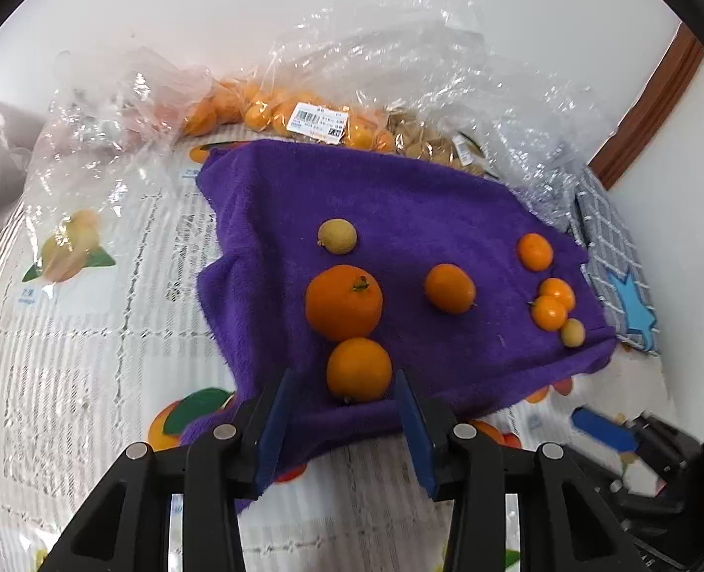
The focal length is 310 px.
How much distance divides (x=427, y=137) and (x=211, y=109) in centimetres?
23.7

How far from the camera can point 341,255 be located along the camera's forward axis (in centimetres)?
21.2

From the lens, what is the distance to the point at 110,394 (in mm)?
117

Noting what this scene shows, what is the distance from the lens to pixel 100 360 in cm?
12.4

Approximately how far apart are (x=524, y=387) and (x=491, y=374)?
1.32 inches

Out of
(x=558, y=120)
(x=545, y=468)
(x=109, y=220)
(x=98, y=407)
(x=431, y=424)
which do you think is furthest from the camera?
(x=558, y=120)

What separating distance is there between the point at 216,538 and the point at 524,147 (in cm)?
41.4

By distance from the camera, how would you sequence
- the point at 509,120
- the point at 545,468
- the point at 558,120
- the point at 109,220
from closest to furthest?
1. the point at 545,468
2. the point at 109,220
3. the point at 558,120
4. the point at 509,120

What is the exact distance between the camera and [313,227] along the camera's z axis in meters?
0.219

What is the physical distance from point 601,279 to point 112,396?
0.510 meters

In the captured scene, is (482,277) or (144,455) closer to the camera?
(144,455)

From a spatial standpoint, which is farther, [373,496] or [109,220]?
[109,220]

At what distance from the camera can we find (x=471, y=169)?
32.9 cm

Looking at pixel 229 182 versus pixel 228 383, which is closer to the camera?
pixel 228 383

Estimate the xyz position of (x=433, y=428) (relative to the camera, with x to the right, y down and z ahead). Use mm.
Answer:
(24, 41, 79)

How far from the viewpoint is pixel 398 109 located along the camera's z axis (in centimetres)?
31.6

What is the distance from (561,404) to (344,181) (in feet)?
0.885

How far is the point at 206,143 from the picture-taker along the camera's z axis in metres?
0.253

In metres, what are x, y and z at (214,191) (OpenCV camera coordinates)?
(-0.104, -0.072, 0.205)

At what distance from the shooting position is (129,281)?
0.509ft

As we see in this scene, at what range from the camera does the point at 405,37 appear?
26.9 cm

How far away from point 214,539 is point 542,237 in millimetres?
338

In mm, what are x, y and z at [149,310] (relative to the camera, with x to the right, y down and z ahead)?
(-119, 13, 151)
